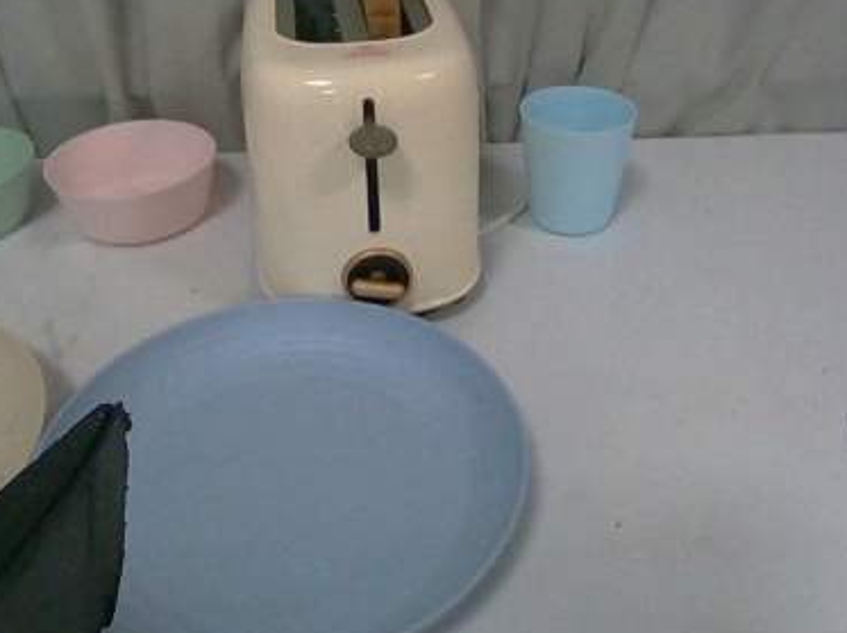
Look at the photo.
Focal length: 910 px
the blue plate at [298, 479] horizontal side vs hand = left
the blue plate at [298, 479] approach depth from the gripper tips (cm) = 23.3
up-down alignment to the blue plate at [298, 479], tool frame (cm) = down by 26.0
